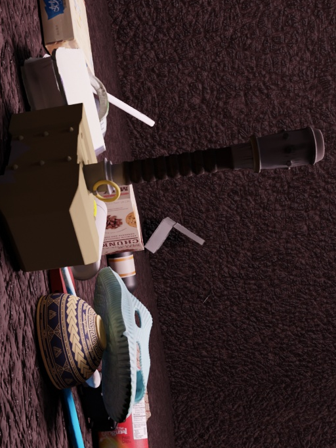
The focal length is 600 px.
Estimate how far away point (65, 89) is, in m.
0.807
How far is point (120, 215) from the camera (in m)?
1.153
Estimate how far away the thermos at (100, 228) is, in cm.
96.8
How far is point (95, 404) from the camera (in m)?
0.863
